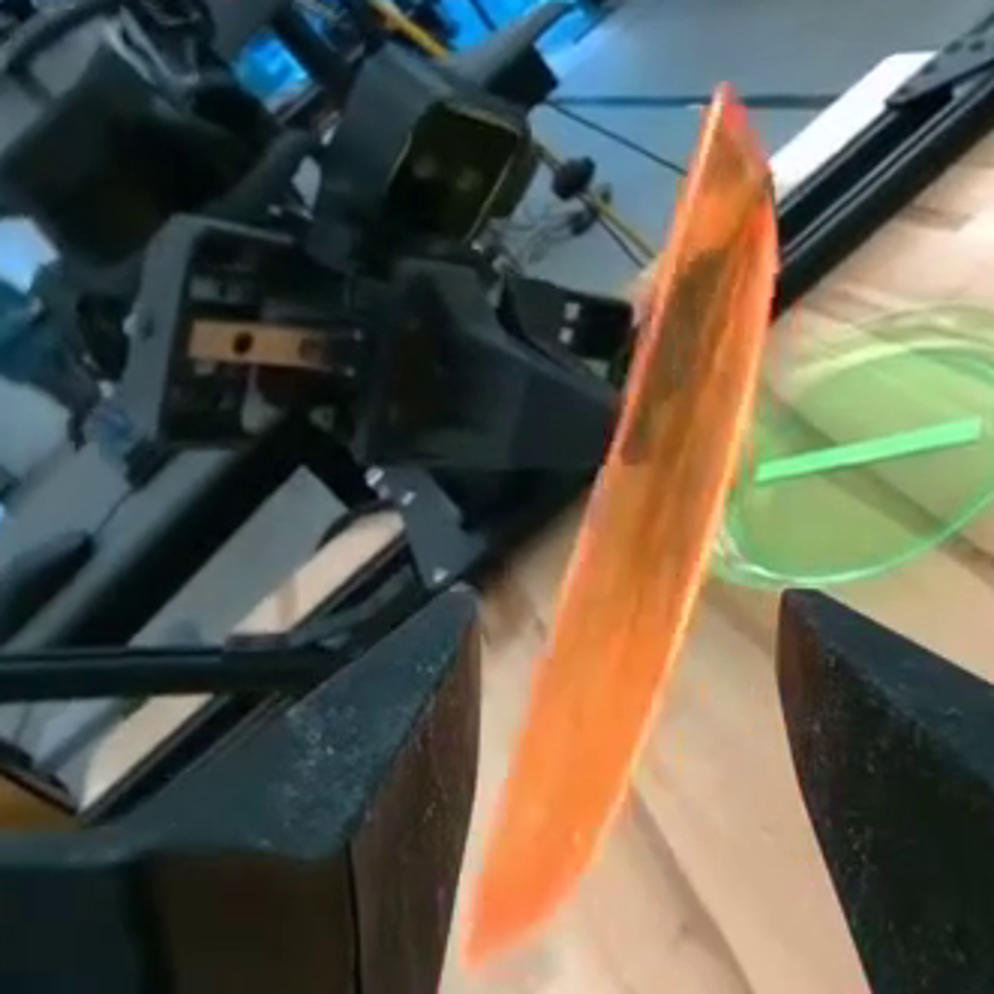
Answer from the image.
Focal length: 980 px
(1) Give the lateral move that would center the gripper on the green plate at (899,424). I need it in millimetres. Roughly is fine.
Solution: 134 mm right
(2) How far does the hand have to reach forward to get level with the green plate? I need it in millimetres. Roughly is fine.
Solution: approximately 288 mm
